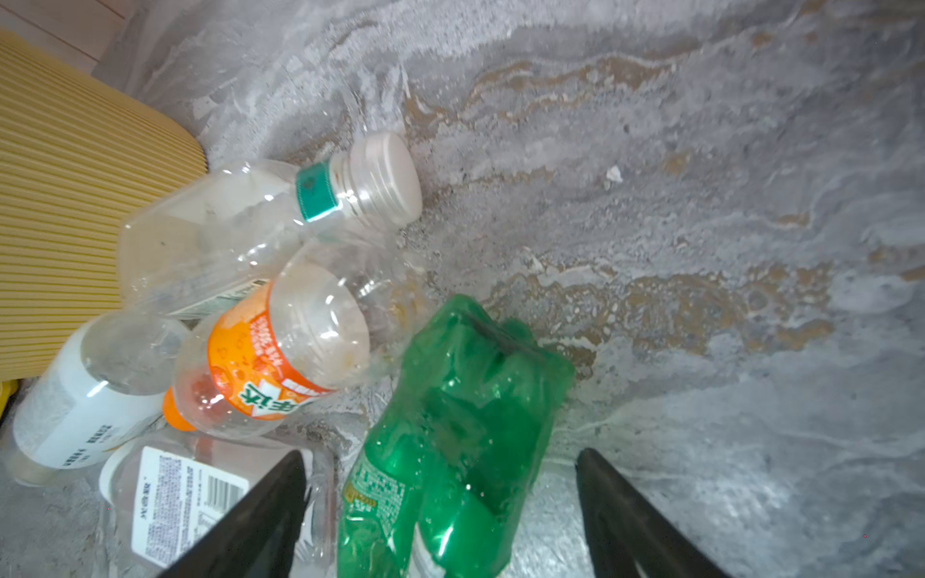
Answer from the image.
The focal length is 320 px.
(1) When the green bottle @ (444, 470) is moved to the yellow lattice bin @ (94, 153), does it go right or left in the photo?
Solution: Left.
(2) Is the white-capped bottle @ (207, 245) outside the sphere of radius 0.2 m centered on the gripper fingertips?
Solution: No.
(3) which direction in depth does the green bottle @ (444, 470) travel to get to the yellow lattice bin @ (94, 153): farther from the camera or closer to it?
Solution: Farther.
(4) Down or up in the picture: which way must the white-capped bottle @ (207, 245) go to end up at the green bottle @ (444, 470)?
Solution: Down.
(5) With respect to the picture, does the white-capped bottle @ (207, 245) head down or up to reach the yellow lattice bin @ (94, 153)?
Solution: Up.
